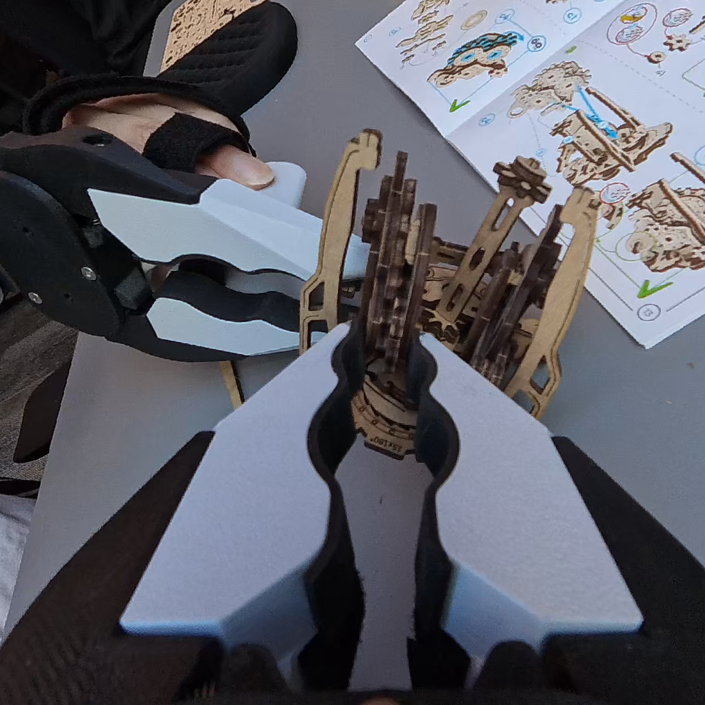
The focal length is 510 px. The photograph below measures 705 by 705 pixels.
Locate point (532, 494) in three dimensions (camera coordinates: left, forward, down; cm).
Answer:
(-2.9, 7.9, 2.3)

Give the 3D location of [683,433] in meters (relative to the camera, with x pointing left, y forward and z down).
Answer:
(-0.091, 0.134, 0.023)

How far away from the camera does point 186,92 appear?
230mm

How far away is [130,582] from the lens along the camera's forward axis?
70mm

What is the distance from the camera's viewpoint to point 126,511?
0.265 feet

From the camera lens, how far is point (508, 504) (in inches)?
3.04

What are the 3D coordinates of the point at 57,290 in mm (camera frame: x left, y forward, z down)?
(116, 216, -23)

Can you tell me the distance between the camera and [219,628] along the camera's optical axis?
6.3cm

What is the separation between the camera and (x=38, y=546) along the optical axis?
0.880 feet

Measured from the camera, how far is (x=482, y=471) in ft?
0.275

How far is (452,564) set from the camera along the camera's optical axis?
0.068 m

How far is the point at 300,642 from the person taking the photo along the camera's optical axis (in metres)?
0.072
